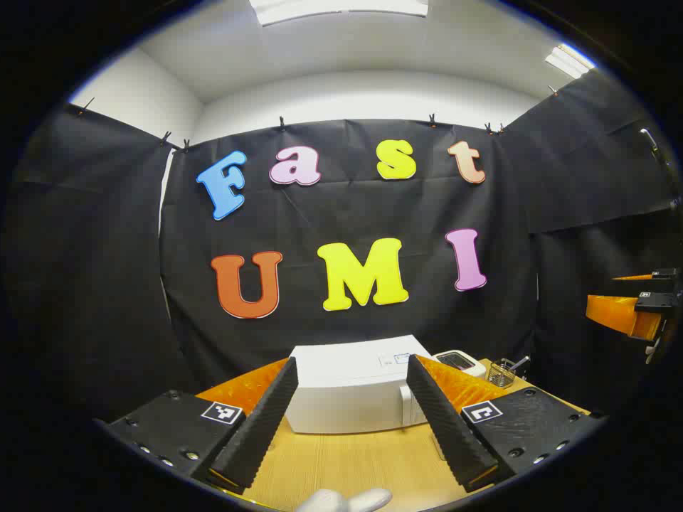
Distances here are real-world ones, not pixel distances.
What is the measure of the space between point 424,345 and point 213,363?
890 millimetres

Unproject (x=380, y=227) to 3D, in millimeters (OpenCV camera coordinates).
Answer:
(153, -125, 868)

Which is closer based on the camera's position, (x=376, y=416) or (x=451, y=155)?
(x=376, y=416)

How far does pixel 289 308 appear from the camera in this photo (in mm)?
816

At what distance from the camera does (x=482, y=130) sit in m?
0.878

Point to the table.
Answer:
[345, 462]

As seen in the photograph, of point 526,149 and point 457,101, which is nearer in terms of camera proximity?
point 526,149

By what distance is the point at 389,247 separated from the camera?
857 mm

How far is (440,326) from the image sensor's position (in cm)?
82.2

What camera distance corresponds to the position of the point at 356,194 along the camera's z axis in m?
0.879

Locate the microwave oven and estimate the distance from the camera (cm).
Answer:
(356, 391), 39.9 cm

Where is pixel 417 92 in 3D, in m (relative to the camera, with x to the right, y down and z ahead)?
(0.416, -1.099, 0.942)

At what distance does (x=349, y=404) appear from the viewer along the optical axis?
39.4cm

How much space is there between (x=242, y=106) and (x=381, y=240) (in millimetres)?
1165

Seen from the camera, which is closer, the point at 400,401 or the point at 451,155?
the point at 400,401

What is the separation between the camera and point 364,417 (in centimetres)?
39.3

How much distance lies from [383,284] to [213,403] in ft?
2.648

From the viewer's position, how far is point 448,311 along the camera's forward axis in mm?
827

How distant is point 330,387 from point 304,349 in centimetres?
24.9
